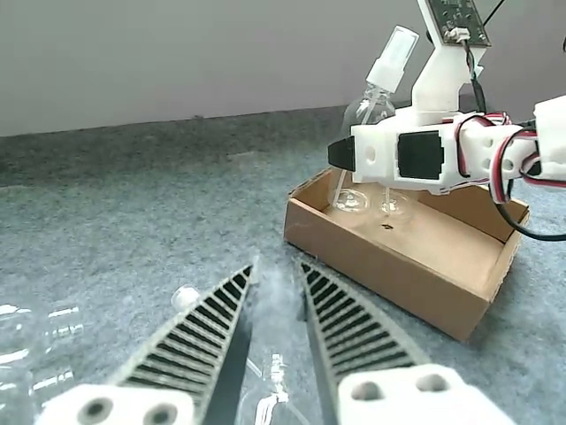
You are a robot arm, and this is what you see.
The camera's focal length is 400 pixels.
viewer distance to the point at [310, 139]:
483 millimetres
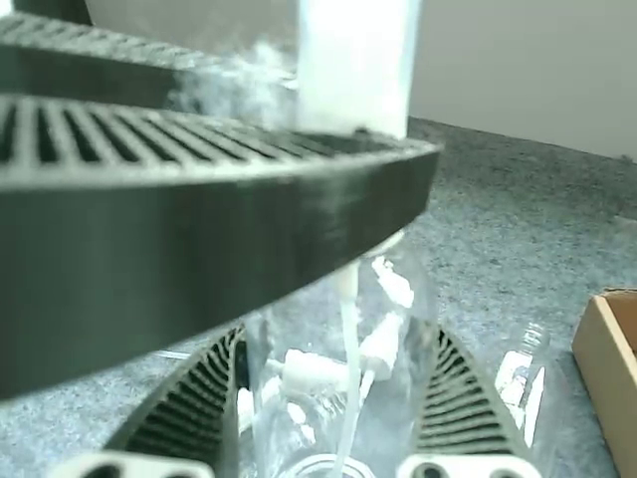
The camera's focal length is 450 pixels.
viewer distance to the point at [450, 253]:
307 millimetres
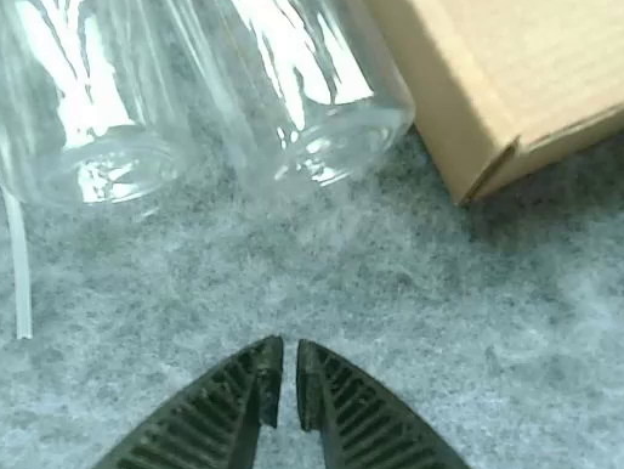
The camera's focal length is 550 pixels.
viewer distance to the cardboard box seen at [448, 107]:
108 millimetres
